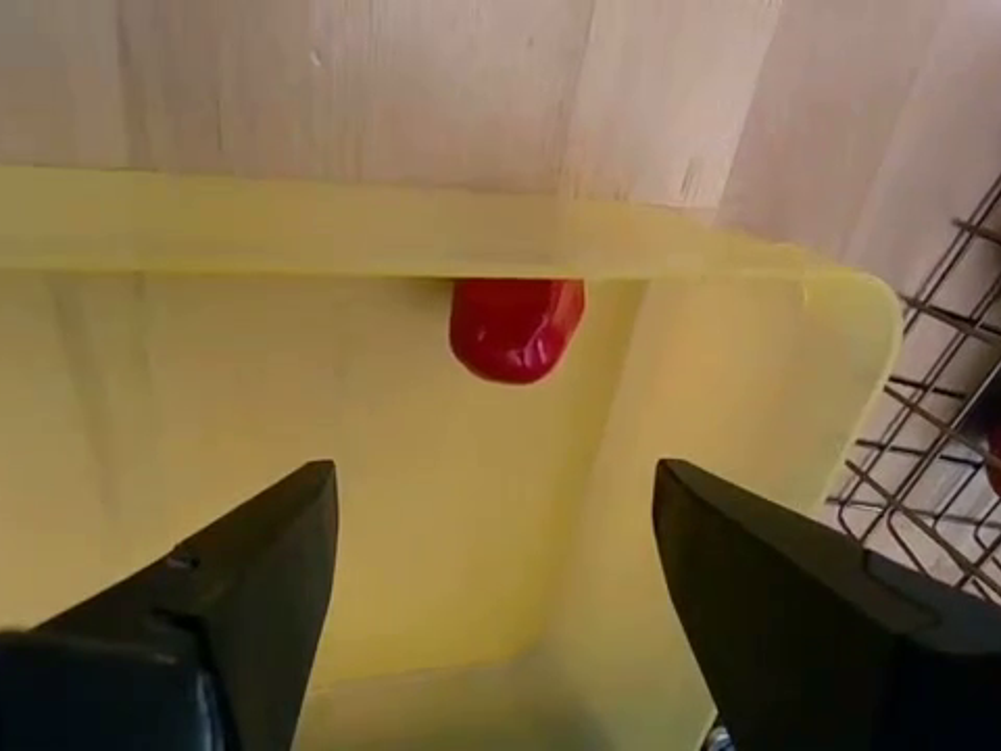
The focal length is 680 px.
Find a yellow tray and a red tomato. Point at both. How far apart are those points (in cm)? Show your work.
Yellow tray: pixel (38, 409), depth ≈ 15.9 cm
Red tomato: pixel (514, 322), depth ≈ 14.3 cm
Offset across the image ≈ 11.2 cm
Depth offset = 15.9 − 14.3 = 1.6 cm
Distance = √(offset across the image² + depth offset²) = √(11.2² + 1.6²) = 11.3 cm
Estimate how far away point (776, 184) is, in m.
0.184
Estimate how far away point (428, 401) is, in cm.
18.8
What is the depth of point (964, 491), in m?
0.271
